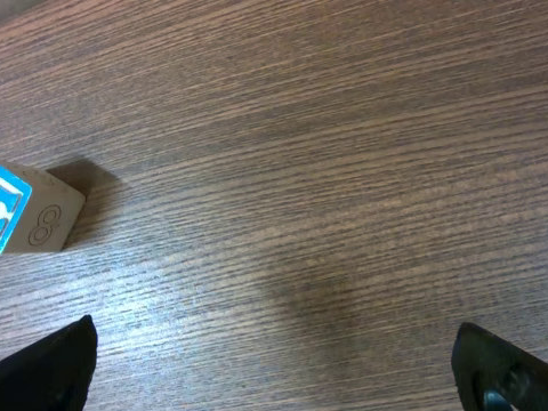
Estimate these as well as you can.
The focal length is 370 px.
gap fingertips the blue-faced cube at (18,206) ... 114 millimeters
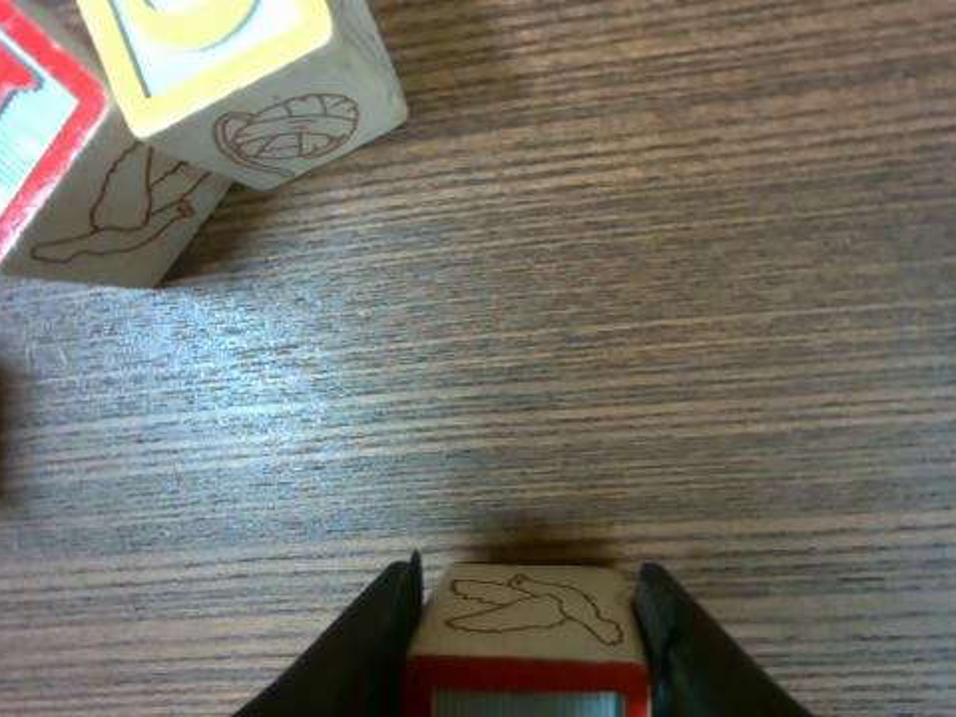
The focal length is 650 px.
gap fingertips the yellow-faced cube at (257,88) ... 77 millimeters
